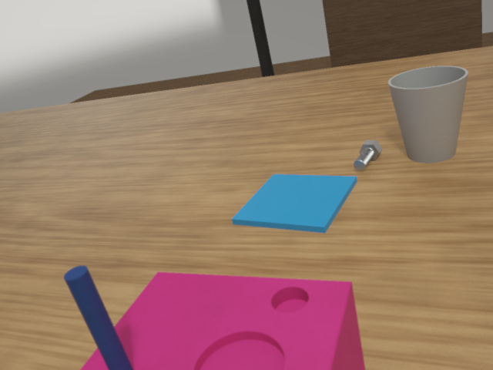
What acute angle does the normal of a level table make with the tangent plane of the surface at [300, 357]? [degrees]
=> 90
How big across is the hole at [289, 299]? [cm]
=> 1.4
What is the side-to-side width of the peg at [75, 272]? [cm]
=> 0.7
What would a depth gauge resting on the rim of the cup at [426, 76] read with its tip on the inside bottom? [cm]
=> 6.0
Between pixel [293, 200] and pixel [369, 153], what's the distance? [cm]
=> 8.3
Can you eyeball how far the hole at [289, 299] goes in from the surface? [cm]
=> 0.6
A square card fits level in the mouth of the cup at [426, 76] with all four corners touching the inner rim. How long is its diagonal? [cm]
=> 5.4
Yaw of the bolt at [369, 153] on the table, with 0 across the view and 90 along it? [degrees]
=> 58
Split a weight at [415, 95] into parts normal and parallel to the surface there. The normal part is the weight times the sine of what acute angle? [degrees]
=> 8
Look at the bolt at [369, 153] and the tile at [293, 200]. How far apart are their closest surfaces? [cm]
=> 1.3
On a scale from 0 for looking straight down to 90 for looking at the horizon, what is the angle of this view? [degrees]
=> 65
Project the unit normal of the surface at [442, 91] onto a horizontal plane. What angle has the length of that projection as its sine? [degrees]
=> 82
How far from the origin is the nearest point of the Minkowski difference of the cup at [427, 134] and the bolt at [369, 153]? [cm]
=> 1.8
